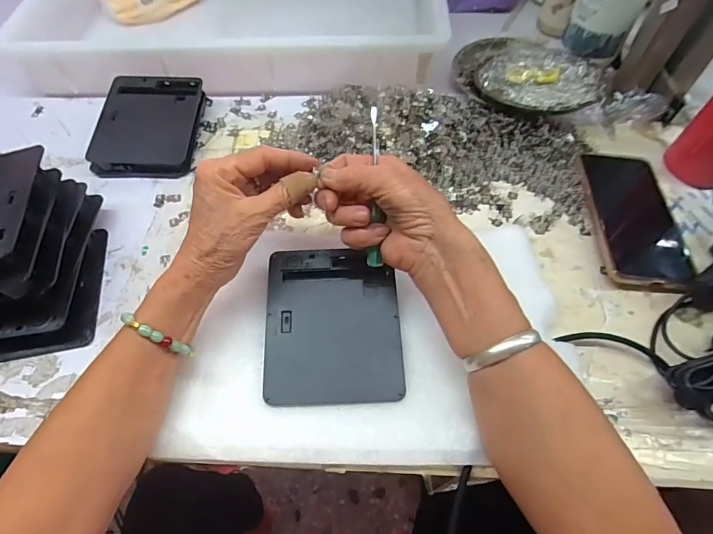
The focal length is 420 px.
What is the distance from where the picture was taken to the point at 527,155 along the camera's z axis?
0.472 m

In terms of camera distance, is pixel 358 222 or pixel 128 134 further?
pixel 128 134

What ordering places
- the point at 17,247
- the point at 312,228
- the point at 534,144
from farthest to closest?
1. the point at 534,144
2. the point at 312,228
3. the point at 17,247

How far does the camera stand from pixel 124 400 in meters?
0.282

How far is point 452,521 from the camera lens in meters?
0.475

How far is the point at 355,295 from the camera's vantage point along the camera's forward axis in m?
0.366

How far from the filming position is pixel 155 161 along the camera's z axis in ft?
1.547

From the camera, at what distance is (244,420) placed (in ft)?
1.049

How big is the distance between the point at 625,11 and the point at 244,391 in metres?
0.585

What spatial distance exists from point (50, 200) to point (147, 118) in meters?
0.172

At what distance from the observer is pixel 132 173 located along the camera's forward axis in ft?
1.550

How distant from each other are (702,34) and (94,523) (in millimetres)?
684

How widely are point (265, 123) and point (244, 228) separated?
0.265m

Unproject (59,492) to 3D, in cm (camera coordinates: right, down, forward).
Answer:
(-18.5, 14.1, 25.5)

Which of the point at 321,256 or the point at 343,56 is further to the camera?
the point at 343,56

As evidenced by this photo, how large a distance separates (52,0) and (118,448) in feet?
2.078

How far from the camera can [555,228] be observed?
1.399ft

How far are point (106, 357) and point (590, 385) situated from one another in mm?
365

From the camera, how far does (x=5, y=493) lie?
0.248 m

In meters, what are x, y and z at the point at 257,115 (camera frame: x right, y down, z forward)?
(-0.126, -0.192, 0.530)

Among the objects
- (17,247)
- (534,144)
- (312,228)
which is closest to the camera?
(17,247)

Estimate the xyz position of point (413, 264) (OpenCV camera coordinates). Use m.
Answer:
(0.042, -0.002, 0.317)
